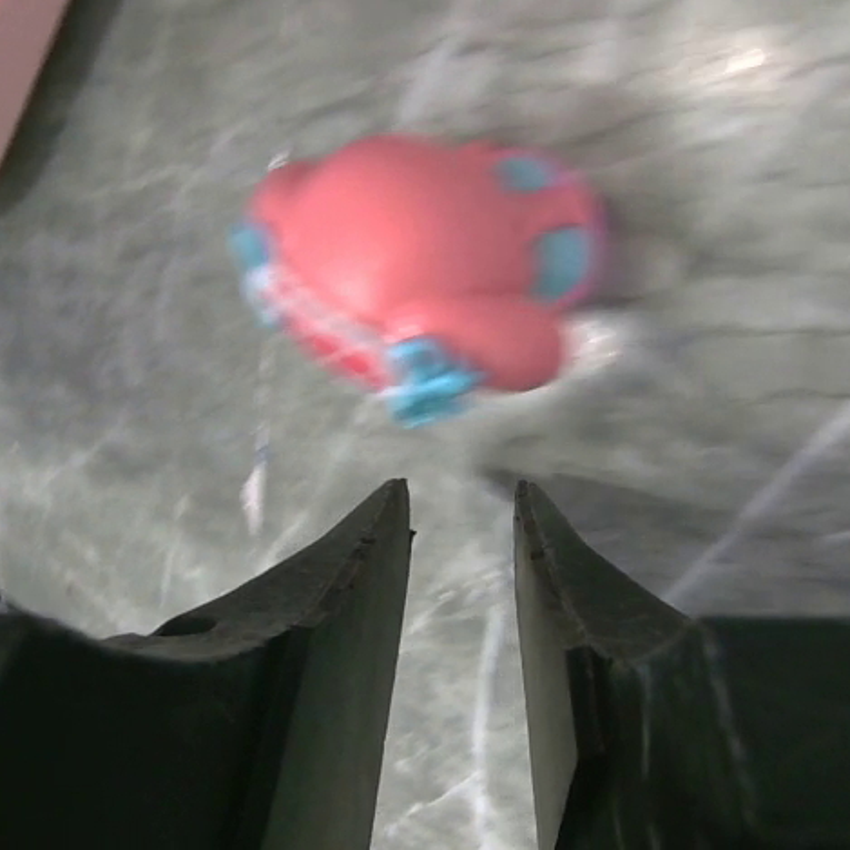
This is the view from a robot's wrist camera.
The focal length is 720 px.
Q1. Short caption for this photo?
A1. Gripper above a pink and blue toy

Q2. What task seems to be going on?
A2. Reaching to pick something up

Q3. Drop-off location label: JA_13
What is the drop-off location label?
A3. The drop-off location label is JA_13.

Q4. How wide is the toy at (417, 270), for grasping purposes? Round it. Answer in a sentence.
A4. Width-wise, the toy at (417, 270) comes in at 5 centimetres.

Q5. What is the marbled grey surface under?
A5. A pink object with blue parts

